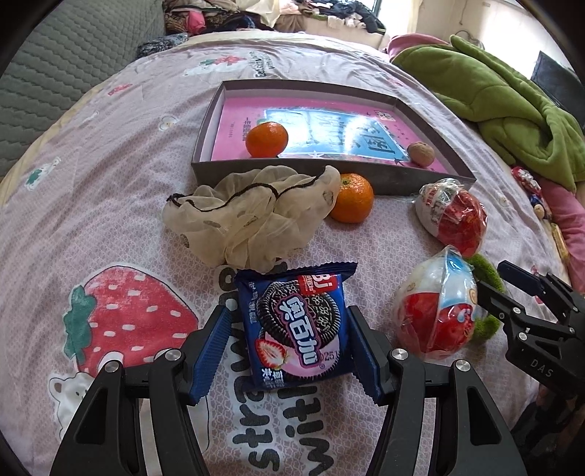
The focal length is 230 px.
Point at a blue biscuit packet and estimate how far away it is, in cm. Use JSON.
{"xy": [293, 311], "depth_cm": 10.5}
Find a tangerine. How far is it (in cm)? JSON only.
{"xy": [267, 139], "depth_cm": 17.7}
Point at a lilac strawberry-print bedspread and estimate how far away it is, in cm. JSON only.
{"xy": [98, 285], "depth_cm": 11.6}
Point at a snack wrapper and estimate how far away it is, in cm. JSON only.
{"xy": [435, 311], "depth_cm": 8.9}
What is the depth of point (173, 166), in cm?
18.9
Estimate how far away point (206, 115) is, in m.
0.193
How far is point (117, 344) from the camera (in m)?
0.099
